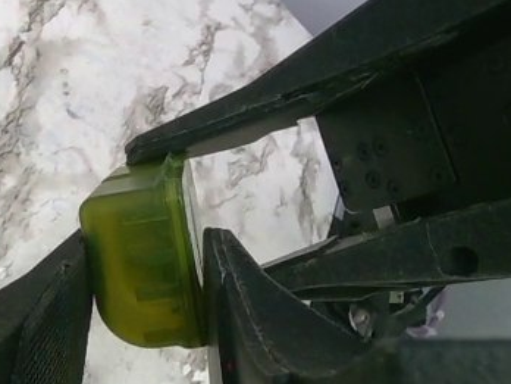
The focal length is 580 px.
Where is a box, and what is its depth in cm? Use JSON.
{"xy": [141, 258], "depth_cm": 12.8}
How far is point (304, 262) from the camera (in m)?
0.159
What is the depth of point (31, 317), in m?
0.089
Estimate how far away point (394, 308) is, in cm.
55.2
